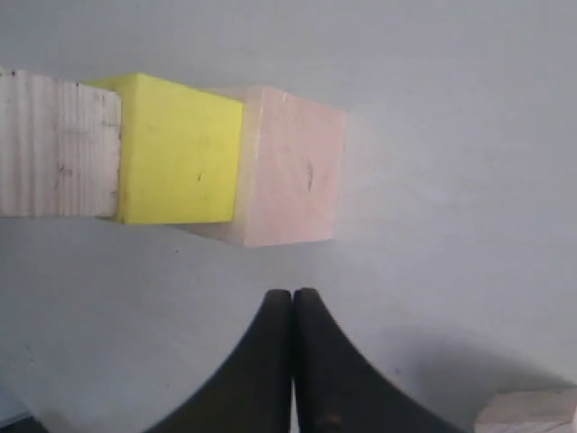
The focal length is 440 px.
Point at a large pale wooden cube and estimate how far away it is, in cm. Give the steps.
Pixel: (293, 134)
Edge pixels: (253, 247), (287, 93)
Apparent size = √((287 − 253)² + (247 − 93)²) = 158 px
Physical size ≈ 8.1 cm
Distance = focal length × physical size ÷ apparent size = 440 × 8.1 ÷ 158 = 22.6 cm
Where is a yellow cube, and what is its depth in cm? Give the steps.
Pixel: (181, 130)
Edge pixels: (165, 80), (165, 223)
Apparent size = 223 − 80 = 143 px
Physical size ≈ 6.0 cm
Distance = focal length × physical size ÷ apparent size = 440 × 6.0 ÷ 143 = 18.5 cm
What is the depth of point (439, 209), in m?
0.242
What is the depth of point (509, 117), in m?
0.220
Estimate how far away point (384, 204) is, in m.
0.262
